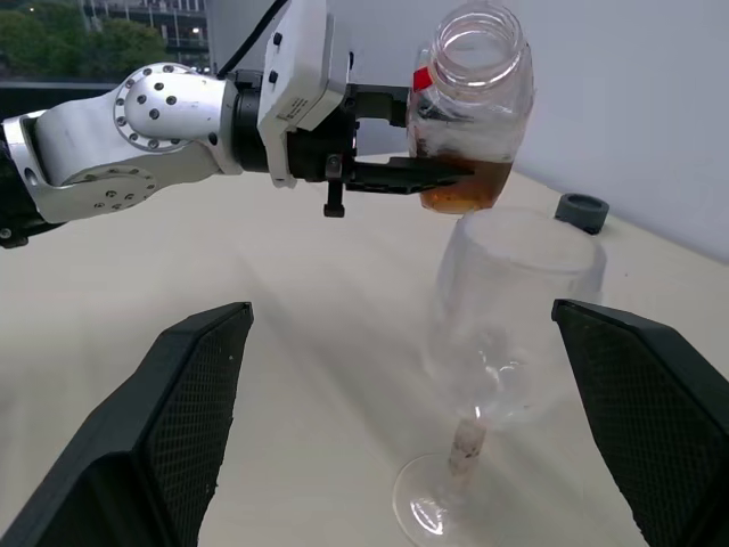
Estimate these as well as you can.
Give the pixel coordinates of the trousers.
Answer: trousers not found
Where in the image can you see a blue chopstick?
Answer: no blue chopstick in this image
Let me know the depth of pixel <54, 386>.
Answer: roughly 32.2 cm
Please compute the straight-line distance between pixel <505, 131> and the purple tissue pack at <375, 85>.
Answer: not in the image
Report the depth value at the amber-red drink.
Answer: roughly 28.4 cm
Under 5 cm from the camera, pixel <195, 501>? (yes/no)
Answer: no
